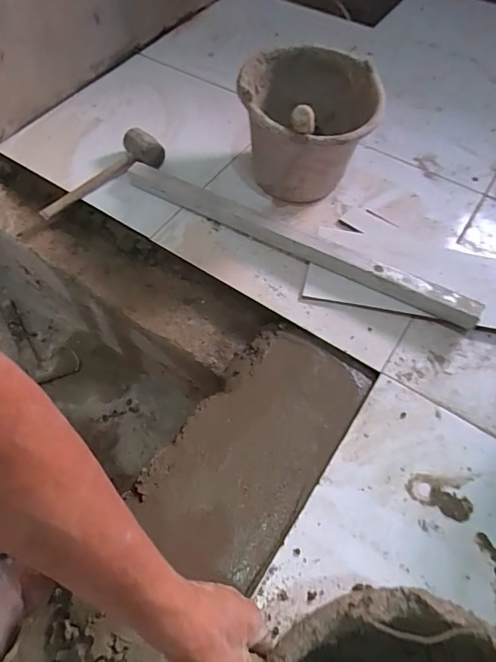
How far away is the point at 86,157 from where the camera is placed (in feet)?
3.304

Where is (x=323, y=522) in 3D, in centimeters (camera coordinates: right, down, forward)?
(10.4, 26.3, 60.3)

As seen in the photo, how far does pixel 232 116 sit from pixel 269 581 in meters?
1.005

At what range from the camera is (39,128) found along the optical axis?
1048 mm

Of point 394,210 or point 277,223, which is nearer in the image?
point 277,223

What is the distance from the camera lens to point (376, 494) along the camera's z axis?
0.622 meters

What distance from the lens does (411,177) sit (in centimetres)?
96.0

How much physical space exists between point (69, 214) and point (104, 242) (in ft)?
0.359

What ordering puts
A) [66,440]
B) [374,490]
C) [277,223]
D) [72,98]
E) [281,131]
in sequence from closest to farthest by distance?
[66,440] < [374,490] < [281,131] < [277,223] < [72,98]

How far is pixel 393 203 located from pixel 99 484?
32.73 inches

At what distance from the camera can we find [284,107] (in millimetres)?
969

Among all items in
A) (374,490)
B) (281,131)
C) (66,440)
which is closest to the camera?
(66,440)

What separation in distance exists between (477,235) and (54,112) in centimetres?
106.8

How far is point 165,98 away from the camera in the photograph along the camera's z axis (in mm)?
1173

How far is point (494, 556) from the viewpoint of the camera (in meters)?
0.586

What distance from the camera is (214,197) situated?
0.852 metres

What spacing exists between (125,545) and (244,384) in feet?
1.460

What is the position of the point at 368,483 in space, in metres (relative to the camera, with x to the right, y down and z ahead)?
(0.172, 0.218, 0.628)

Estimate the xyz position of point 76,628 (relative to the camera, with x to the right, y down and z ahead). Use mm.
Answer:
(-222, 383, 556)

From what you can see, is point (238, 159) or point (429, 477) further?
point (238, 159)

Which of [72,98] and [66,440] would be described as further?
[72,98]

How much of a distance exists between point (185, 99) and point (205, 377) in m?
0.801

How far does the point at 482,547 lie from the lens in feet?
1.941
